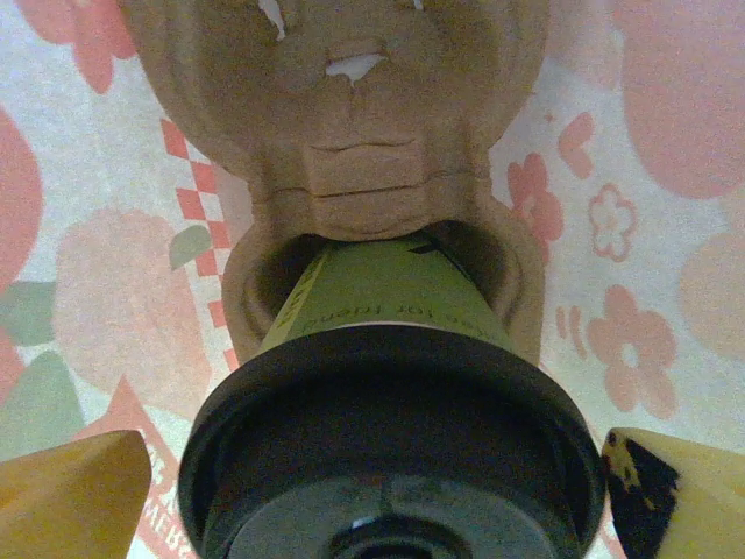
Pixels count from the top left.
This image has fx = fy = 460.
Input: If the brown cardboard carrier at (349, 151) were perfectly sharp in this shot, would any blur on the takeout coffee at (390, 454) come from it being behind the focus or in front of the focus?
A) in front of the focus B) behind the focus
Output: A
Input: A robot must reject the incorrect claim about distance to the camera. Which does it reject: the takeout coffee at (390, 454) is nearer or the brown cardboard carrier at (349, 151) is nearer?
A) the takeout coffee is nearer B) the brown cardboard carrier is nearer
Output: B
